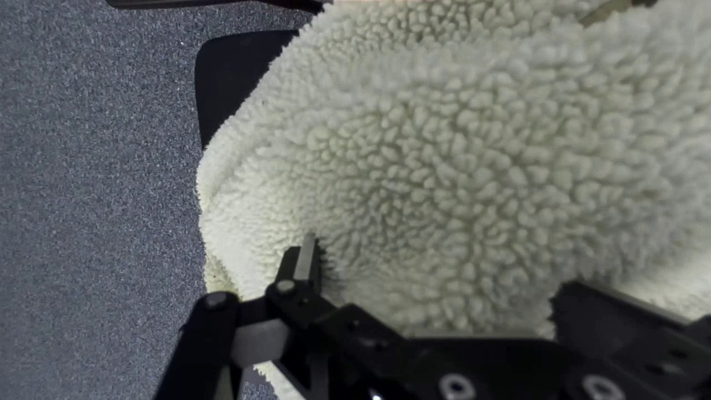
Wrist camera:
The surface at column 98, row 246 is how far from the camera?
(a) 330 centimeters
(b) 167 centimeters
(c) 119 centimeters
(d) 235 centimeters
b
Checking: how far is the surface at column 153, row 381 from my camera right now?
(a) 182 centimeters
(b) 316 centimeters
a
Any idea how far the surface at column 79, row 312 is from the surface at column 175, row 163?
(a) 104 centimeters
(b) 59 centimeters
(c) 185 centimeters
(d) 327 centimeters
a
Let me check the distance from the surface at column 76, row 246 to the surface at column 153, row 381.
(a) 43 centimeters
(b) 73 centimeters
b
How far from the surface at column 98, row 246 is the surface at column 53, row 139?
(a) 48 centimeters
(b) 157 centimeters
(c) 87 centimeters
a
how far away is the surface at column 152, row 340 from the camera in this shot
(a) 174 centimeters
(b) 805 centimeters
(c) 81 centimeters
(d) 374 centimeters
a
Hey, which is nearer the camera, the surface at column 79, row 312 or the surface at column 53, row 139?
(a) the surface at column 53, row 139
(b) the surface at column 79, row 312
a
